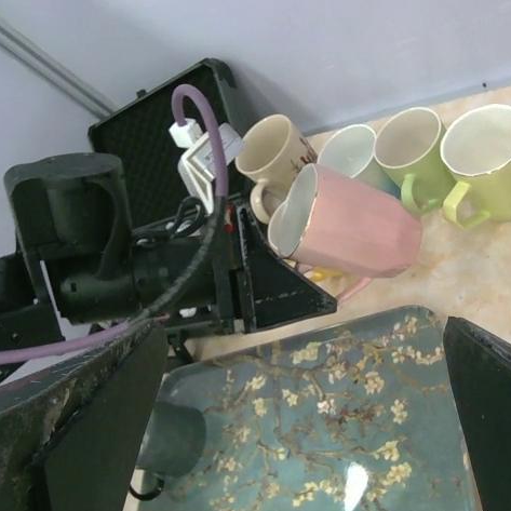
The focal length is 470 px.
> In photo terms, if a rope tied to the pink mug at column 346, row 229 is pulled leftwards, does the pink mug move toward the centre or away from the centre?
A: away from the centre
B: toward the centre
B
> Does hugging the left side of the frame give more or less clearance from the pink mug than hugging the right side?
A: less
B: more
B
